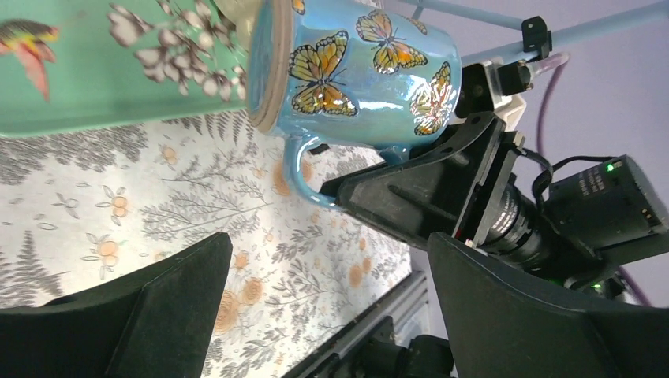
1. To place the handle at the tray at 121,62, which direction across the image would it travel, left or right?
left
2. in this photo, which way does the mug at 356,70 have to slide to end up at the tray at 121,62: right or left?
left
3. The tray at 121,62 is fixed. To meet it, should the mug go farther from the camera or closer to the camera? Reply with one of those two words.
farther
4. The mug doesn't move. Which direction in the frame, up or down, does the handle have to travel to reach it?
up
